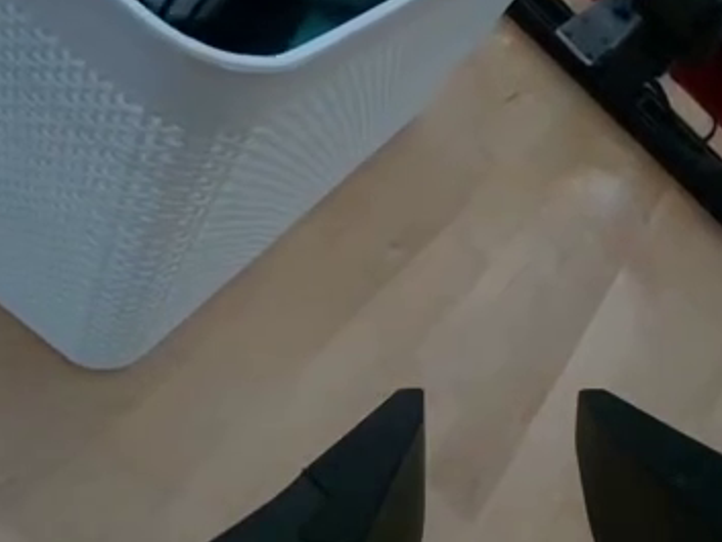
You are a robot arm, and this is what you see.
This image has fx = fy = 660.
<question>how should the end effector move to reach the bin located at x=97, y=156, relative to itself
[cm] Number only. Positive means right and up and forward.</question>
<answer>-10, +3, +8</answer>
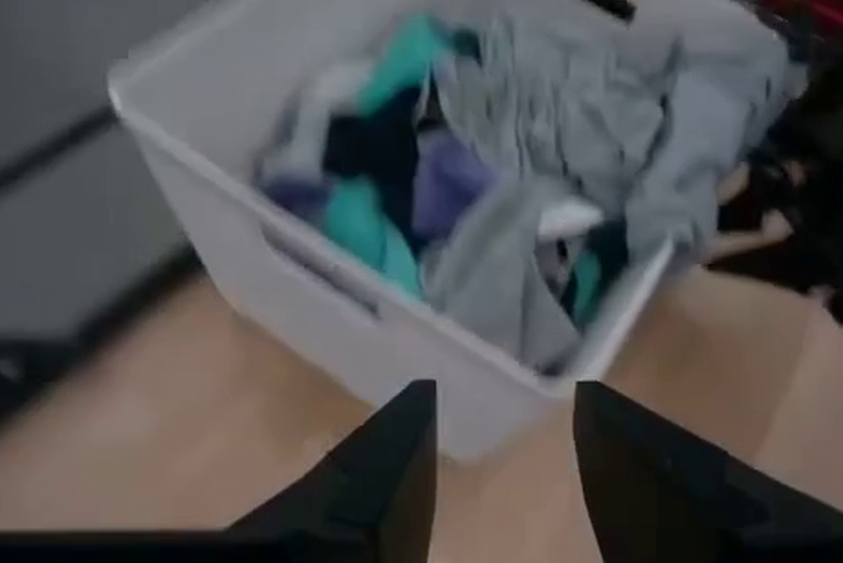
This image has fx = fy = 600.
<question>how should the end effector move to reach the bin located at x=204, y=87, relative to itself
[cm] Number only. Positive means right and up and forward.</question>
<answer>-17, +6, +29</answer>
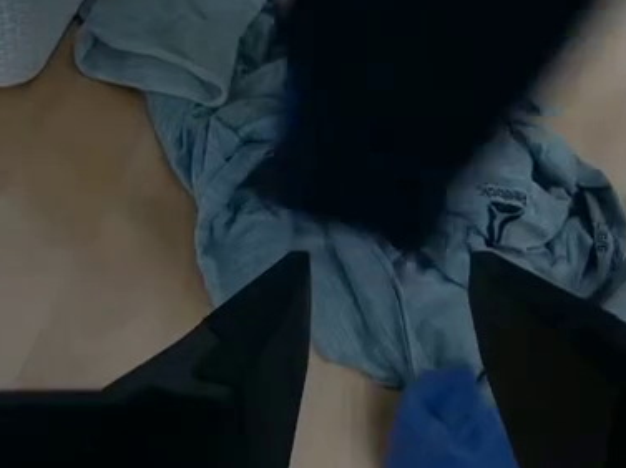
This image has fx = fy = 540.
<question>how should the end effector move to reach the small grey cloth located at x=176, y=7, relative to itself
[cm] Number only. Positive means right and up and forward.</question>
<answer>-10, +4, +22</answer>
